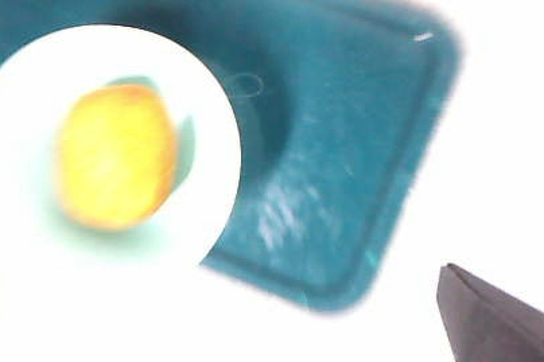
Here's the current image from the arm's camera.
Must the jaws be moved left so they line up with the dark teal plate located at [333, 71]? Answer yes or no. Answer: no
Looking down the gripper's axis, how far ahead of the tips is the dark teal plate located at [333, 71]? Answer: about 7.7 inches
